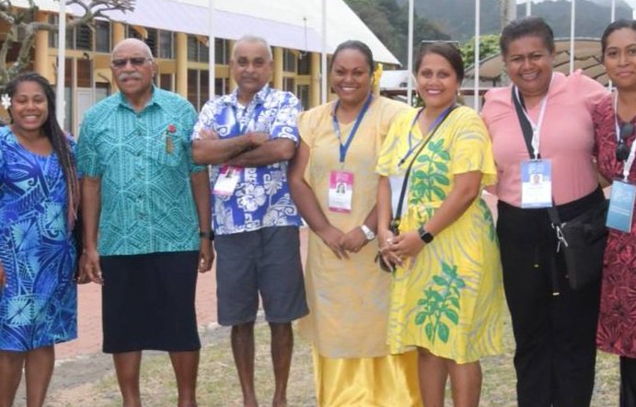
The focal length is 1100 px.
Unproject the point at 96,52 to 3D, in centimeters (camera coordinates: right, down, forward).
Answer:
(-539, -366, 2654)

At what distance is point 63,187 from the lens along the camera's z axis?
504 centimetres

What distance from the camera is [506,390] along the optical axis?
618cm

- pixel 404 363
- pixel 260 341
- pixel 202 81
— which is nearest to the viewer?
pixel 404 363

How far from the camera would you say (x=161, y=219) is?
16.8ft

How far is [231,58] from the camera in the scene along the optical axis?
5240 millimetres

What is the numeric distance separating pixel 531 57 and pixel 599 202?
2.15 ft

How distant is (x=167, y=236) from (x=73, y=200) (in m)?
0.47

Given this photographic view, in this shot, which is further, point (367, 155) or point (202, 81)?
point (202, 81)

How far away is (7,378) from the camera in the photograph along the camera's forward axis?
16.5 ft

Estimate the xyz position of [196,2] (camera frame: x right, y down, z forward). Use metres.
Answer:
(-3.08, -5.10, 27.90)

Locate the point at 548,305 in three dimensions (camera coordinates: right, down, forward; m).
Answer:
(0.95, 0.42, 4.64)

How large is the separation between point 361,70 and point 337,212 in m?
0.66

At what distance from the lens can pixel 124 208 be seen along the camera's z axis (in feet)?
16.8

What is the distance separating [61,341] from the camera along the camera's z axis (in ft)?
16.8

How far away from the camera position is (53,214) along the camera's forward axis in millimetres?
5002

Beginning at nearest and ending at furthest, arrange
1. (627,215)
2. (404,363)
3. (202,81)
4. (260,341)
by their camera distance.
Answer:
1. (627,215)
2. (404,363)
3. (260,341)
4. (202,81)

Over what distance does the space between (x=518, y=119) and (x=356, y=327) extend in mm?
1258

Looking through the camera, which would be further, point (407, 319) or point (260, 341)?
point (260, 341)

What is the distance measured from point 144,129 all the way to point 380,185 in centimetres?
115

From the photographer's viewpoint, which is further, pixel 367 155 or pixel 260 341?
pixel 260 341

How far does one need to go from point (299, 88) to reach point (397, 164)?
32.8 metres

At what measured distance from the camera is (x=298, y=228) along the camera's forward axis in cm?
532
